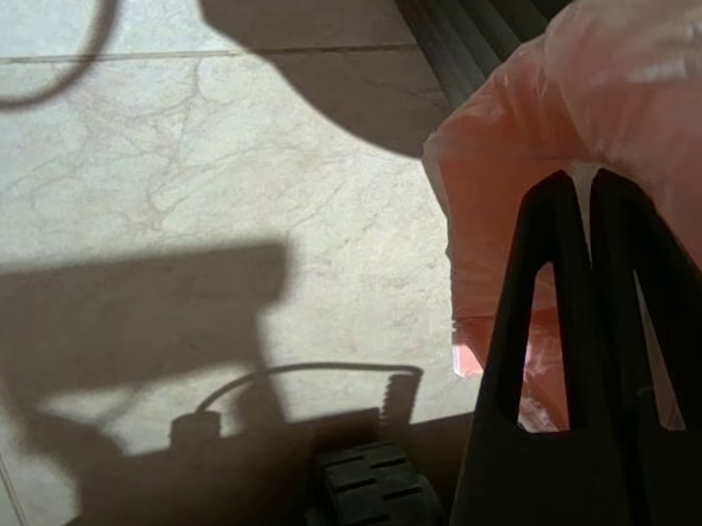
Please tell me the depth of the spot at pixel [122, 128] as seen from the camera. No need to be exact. 349 millimeters
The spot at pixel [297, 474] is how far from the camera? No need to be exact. 547 millimeters
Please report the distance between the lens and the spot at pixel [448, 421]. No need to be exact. 561 millimeters
